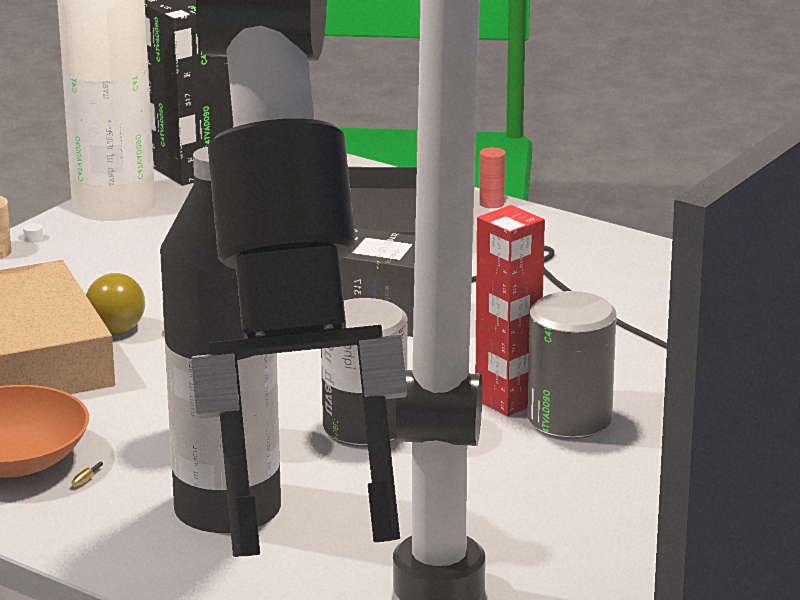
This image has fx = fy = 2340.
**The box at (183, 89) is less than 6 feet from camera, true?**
No.

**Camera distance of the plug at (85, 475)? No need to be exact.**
Around 6 feet.

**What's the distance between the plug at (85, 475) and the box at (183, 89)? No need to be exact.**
Roughly 2 feet.

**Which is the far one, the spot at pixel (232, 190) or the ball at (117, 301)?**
the ball at (117, 301)

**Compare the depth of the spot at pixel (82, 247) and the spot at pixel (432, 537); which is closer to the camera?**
The nearer one is the spot at pixel (432, 537).

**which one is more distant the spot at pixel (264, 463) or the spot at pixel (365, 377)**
The spot at pixel (264, 463), it's more distant.

